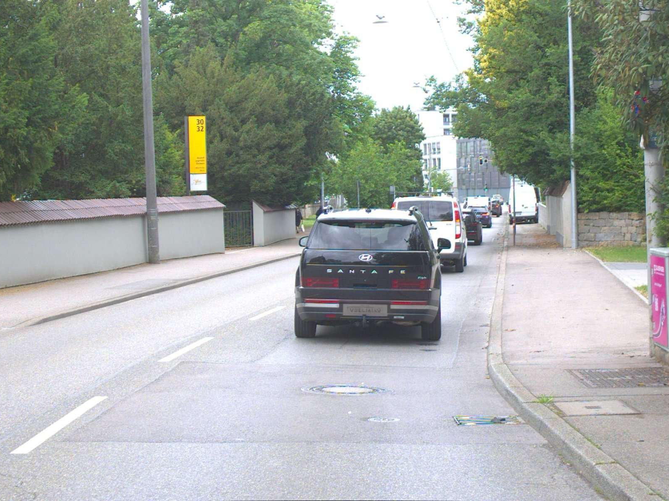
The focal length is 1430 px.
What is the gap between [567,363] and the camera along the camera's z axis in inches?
601

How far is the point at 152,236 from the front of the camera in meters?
41.4

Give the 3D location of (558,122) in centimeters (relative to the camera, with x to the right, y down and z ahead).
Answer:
(755, -430, 4829)

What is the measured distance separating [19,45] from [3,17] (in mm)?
974

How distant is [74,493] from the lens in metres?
8.46

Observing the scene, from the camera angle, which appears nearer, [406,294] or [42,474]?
[42,474]

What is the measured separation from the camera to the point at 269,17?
71.6 metres

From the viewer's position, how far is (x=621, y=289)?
27026 millimetres

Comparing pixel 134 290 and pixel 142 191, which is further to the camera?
pixel 142 191

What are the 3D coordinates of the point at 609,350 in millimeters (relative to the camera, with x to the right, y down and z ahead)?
(3220, 1160, 16775)

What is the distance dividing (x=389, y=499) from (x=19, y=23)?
90.6ft

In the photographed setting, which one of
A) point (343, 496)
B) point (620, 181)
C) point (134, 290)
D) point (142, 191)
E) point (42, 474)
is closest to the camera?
point (343, 496)

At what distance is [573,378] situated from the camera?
13.5 meters

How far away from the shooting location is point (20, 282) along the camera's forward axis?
30.2 metres

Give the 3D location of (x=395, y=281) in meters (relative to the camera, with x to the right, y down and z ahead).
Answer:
(0.73, 0.37, 17.24)

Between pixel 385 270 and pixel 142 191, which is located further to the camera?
pixel 142 191

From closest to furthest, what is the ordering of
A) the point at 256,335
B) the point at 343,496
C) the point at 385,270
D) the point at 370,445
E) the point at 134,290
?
1. the point at 343,496
2. the point at 370,445
3. the point at 385,270
4. the point at 256,335
5. the point at 134,290

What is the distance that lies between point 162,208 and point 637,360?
1093 inches

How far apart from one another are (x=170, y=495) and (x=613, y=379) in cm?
613

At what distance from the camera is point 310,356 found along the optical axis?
16.7 m

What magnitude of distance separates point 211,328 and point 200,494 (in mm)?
11651

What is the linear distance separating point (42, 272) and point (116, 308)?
5.99 meters

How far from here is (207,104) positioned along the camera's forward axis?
6095 centimetres
